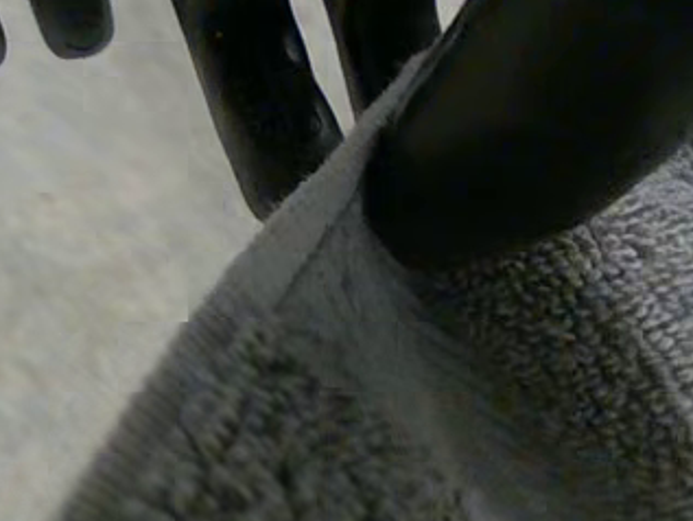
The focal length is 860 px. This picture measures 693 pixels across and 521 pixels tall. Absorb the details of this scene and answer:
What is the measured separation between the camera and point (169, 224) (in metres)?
0.641

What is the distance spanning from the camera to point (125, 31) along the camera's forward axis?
632 millimetres

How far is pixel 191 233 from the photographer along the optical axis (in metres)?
0.648

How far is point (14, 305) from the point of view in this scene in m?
0.590

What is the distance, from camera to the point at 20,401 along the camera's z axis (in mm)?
589

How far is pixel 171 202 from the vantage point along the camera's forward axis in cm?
64.2

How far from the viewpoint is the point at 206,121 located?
657mm

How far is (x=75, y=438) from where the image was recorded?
60.5cm

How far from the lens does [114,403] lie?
0.617 m
